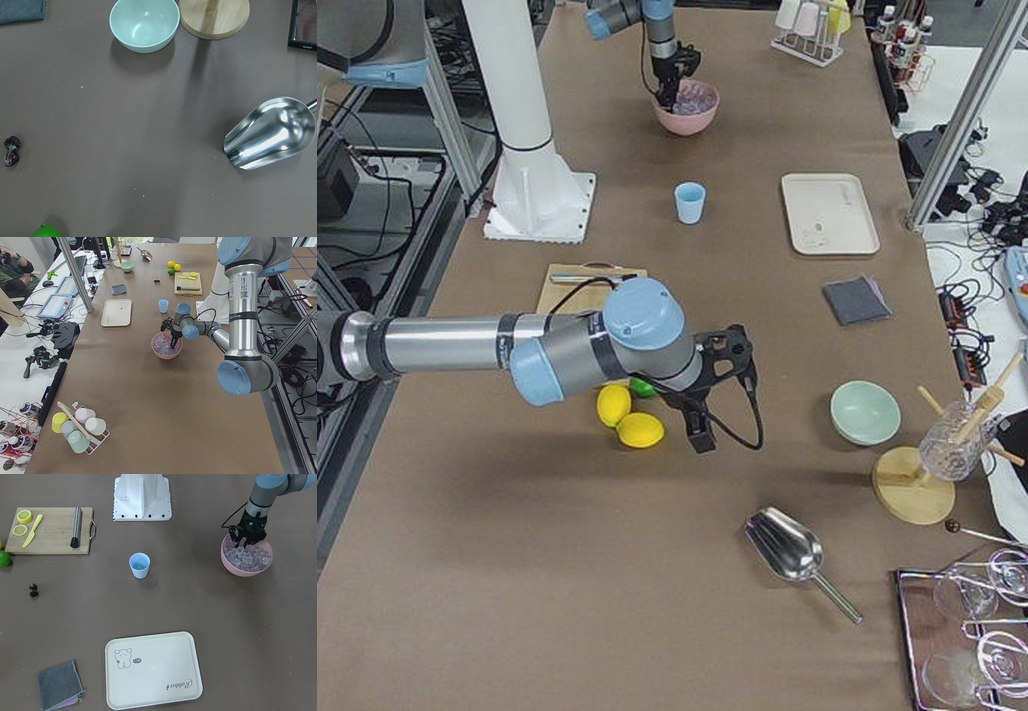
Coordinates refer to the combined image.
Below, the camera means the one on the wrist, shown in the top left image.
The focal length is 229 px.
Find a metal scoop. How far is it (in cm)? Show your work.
Position in the image: (270, 133)
Opposite edges: (262, 103), (282, 159)
Apparent size = sqrt((282 - 262)^2 + (159 - 103)^2) = 59 px
Actual size: about 9.8 cm
Depth = focal length * actual size / apparent size = 229 * 9.8 / 59 = 38.0 cm
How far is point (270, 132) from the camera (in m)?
0.39
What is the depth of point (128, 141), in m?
0.43
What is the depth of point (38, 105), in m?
0.46
